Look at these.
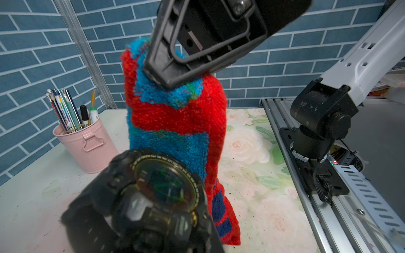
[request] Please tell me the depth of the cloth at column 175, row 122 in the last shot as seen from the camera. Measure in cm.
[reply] ~8.1 cm
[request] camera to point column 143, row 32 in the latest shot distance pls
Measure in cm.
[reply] ~52.8 cm
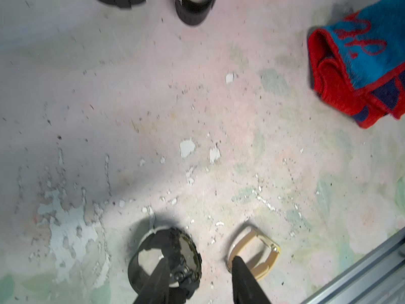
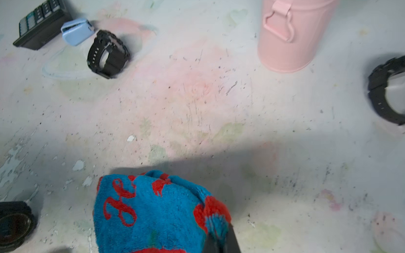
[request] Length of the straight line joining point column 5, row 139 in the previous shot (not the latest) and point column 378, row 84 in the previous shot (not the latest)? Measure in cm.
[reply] ~42.4 cm
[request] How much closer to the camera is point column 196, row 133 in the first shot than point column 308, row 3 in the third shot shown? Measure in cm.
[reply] 8.7 cm
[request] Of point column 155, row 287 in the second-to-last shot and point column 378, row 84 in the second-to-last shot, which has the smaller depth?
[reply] point column 155, row 287 in the second-to-last shot
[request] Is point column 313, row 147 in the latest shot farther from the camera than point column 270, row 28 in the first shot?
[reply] yes
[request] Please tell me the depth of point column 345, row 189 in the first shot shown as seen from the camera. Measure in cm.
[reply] ~26.2 cm
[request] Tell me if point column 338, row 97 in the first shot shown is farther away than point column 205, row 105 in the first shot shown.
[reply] yes
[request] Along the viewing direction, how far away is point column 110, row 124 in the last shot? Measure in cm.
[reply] ~31.4 cm
